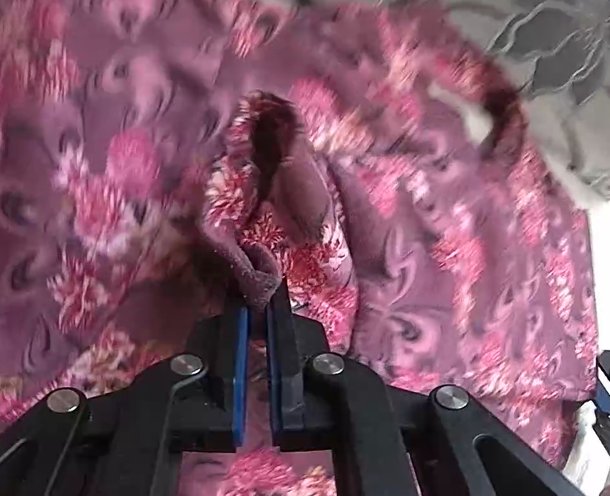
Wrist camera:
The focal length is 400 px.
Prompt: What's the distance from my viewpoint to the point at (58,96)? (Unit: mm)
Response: 123 mm

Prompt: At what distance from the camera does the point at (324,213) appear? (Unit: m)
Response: 0.15 m

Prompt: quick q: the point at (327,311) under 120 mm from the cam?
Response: no

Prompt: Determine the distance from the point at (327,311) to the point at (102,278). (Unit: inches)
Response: 4 in

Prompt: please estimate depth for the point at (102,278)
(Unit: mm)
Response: 133 mm

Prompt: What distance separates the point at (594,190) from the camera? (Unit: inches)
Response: 15 in

